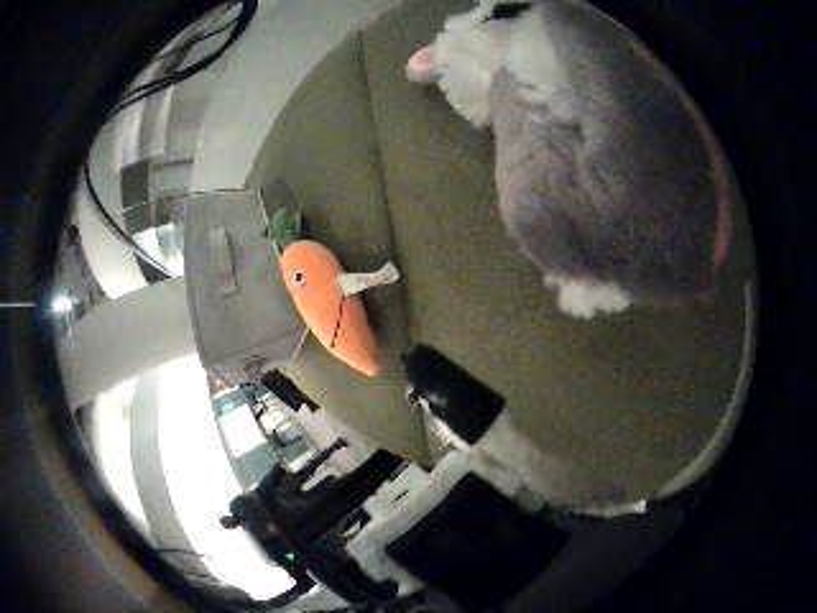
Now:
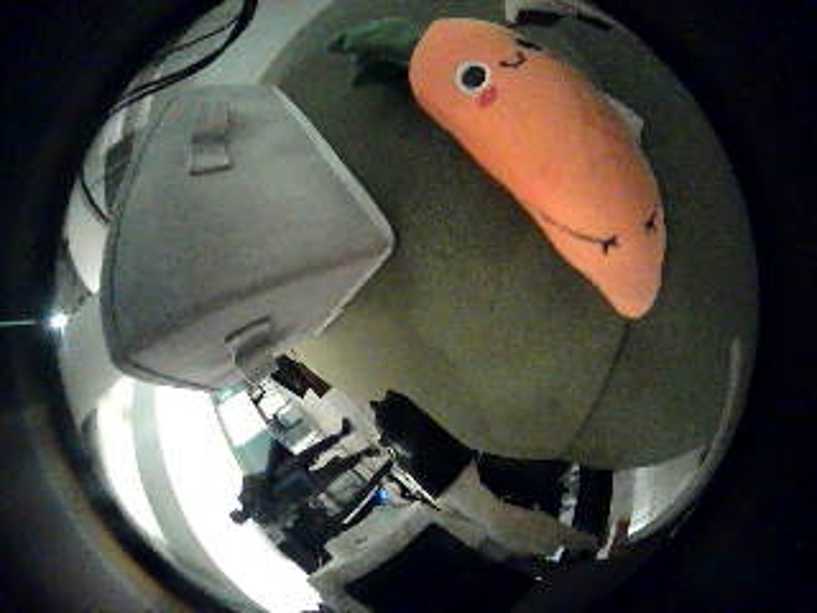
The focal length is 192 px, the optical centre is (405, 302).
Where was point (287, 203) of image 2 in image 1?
[263, 312]
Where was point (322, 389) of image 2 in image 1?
[313, 407]
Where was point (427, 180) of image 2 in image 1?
hidden
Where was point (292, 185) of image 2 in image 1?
[265, 301]
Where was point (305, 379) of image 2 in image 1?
[298, 395]
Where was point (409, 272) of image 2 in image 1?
hidden
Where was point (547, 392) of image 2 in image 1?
[386, 408]
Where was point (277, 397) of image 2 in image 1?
[277, 413]
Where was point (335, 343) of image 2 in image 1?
[309, 367]
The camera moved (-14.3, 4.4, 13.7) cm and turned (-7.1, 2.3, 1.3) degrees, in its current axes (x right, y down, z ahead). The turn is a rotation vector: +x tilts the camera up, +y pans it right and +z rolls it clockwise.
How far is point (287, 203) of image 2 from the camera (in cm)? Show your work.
Match in image 1: (263, 312)
Lens distortion: too large to triangulate
Depth ≈ 8.5 cm
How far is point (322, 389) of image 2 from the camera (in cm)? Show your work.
Match in image 1: (313, 407)
Lens distortion: too large to triangulate
Depth ≈ 105.0 cm
